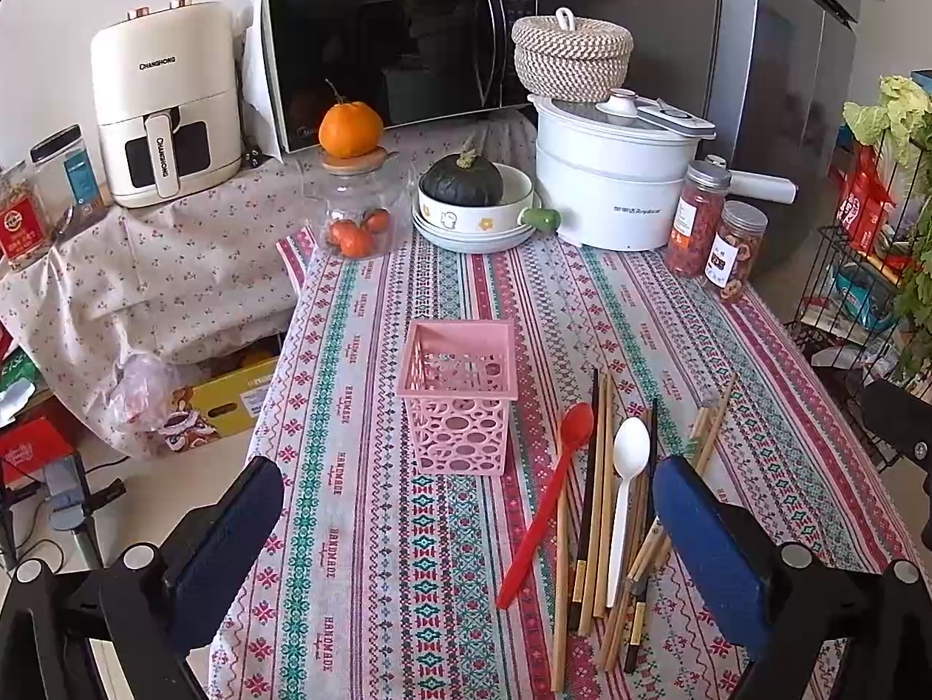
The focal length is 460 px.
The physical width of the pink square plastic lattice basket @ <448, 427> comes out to 0.072 meters.
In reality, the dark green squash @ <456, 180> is 0.100 meters wide.
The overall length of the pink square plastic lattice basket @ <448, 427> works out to 0.118 meters.
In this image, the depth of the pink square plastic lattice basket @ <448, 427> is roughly 0.310 meters.
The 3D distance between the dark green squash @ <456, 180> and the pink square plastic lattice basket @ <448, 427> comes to 0.340 meters.
